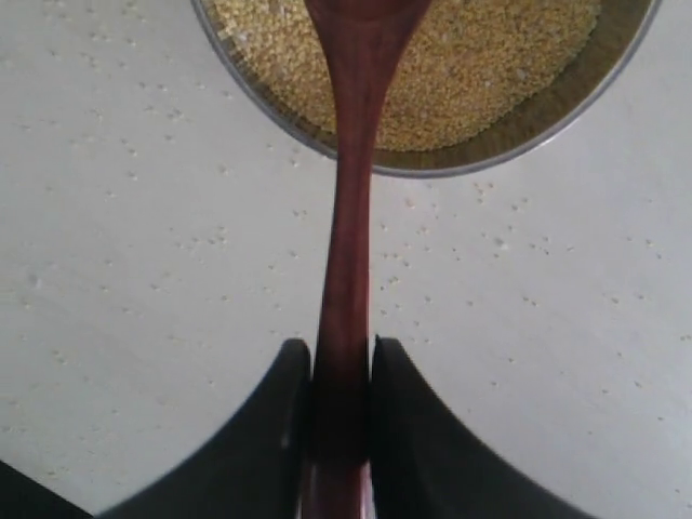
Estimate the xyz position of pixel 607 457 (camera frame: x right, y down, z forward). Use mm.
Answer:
(137, 115, 281)

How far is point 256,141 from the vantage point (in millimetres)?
223

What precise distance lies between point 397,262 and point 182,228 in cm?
9.6

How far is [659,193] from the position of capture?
242mm

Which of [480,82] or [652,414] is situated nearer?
[480,82]

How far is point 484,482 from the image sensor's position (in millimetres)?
67

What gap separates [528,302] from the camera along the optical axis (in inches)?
9.96

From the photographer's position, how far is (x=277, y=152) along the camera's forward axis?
225 mm

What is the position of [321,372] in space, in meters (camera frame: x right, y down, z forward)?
(-0.004, 0.026, 0.104)

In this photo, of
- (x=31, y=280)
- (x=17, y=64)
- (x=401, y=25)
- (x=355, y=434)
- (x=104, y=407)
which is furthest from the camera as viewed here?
(x=104, y=407)

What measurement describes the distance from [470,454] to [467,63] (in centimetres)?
13.6

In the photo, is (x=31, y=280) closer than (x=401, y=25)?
No

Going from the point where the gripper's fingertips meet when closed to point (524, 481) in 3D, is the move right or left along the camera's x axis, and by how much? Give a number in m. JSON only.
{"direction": "right", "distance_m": 0.024}

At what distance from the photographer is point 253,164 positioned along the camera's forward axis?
226 mm

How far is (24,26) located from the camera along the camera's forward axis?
205mm

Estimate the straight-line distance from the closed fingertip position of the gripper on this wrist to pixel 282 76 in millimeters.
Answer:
97

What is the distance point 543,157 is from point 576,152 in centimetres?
1.5

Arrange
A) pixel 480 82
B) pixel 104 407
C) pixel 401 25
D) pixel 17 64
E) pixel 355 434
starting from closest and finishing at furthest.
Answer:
pixel 355 434 < pixel 401 25 < pixel 480 82 < pixel 17 64 < pixel 104 407

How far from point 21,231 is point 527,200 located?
219mm

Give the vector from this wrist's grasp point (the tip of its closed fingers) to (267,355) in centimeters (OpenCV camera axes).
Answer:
(-3.5, 2.4, 13.2)

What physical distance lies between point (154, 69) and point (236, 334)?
0.393 feet

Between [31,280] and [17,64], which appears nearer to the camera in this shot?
[17,64]

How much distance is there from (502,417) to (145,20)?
0.796ft

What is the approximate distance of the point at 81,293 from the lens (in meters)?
0.238

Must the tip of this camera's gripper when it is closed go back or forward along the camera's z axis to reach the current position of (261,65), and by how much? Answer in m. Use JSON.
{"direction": "forward", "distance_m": 0.046}

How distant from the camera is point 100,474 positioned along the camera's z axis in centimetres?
26.6

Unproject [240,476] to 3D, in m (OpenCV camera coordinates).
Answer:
(-0.013, 0.030, 0.068)
